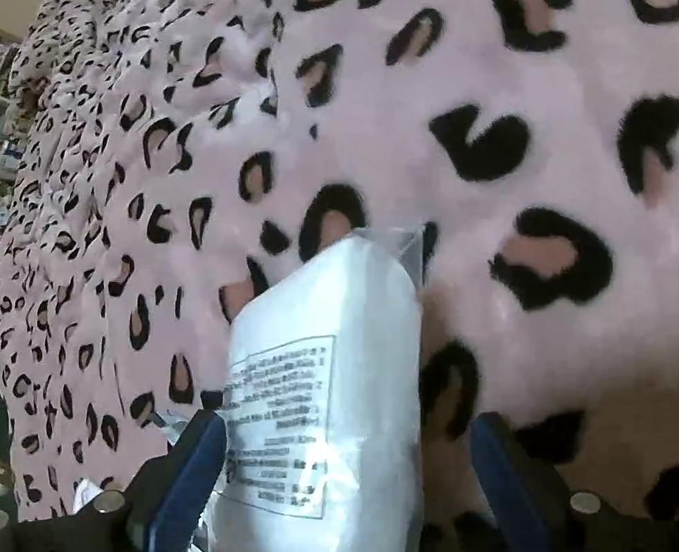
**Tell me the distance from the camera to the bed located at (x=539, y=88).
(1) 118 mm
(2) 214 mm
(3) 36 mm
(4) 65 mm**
(1)

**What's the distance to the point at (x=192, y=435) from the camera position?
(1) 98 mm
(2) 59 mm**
(1)

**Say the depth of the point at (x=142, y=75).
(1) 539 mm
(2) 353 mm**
(2)

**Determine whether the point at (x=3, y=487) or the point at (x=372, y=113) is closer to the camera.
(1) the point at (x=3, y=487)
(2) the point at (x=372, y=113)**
(2)

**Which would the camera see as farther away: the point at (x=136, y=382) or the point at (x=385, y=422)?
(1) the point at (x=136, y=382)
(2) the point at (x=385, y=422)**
(1)

